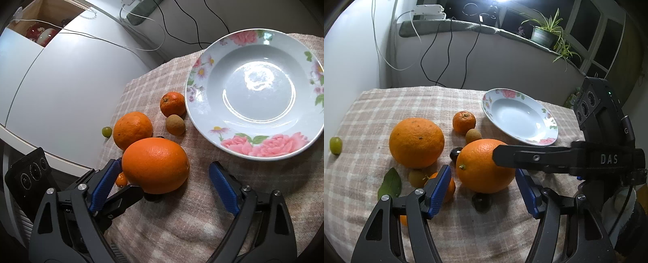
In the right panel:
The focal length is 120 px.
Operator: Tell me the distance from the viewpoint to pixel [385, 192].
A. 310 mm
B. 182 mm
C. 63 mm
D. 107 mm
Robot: D.
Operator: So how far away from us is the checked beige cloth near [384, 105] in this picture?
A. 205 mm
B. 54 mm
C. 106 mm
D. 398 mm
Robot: A.
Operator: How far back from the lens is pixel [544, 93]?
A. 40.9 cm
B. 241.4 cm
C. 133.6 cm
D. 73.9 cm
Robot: D.
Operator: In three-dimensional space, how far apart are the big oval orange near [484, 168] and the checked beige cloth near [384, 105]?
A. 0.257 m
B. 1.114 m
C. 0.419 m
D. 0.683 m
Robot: A.
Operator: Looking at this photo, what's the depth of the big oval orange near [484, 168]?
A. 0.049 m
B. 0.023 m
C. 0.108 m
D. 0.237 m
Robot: C.
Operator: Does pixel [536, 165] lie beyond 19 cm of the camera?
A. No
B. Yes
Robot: A.
